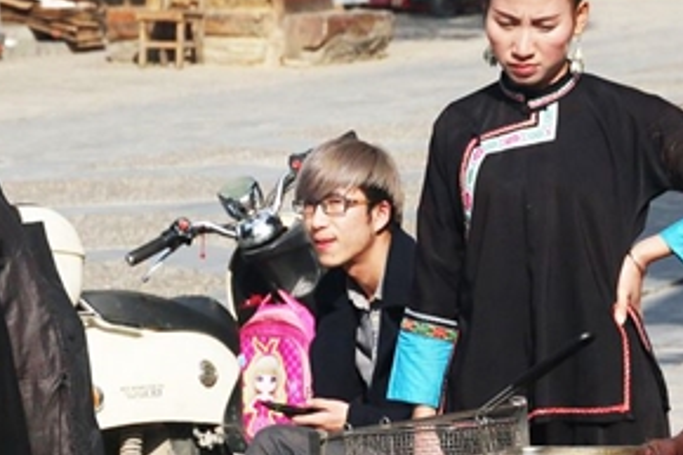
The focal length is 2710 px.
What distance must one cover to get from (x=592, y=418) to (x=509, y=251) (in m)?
0.37

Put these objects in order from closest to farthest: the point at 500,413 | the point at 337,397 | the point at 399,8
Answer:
the point at 500,413 → the point at 337,397 → the point at 399,8

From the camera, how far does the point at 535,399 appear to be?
17.3 feet

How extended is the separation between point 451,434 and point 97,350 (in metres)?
2.26

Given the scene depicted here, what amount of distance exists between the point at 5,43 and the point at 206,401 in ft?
60.2

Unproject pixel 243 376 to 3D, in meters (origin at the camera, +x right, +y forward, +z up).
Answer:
(-0.24, 6.57, -0.36)

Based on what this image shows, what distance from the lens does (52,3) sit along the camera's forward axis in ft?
83.0

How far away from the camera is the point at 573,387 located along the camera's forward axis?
17.3ft

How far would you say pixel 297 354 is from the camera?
648 centimetres

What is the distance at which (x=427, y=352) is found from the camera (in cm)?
536

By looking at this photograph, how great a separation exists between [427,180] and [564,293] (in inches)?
15.5

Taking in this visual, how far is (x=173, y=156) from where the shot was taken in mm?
16792

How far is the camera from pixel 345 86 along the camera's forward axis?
21738 mm

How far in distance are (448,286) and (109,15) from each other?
19.5 m

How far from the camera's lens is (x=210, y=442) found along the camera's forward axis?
7.01 meters

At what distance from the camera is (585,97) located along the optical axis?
5276 millimetres

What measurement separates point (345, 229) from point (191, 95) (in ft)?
49.8

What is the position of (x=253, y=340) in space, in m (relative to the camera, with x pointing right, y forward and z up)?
(-0.21, 6.57, -0.27)

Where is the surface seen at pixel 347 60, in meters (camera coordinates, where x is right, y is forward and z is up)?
(0.05, 24.14, 1.49)

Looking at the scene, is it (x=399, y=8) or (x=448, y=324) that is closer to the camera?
(x=448, y=324)

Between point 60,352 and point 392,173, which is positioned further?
point 392,173

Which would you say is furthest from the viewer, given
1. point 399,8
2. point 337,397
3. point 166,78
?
point 399,8
